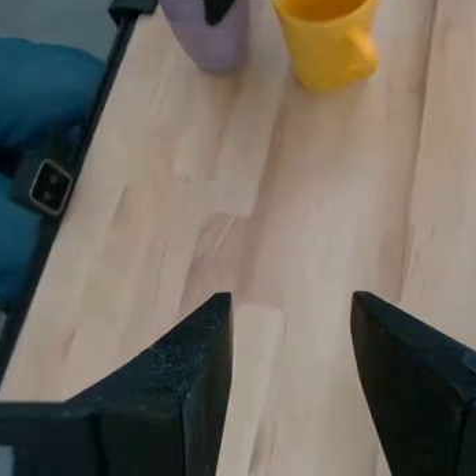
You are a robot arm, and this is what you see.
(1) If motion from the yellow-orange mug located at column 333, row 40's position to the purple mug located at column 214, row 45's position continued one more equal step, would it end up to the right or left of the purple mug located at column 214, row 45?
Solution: left
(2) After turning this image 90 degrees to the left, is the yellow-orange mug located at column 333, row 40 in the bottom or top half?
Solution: top
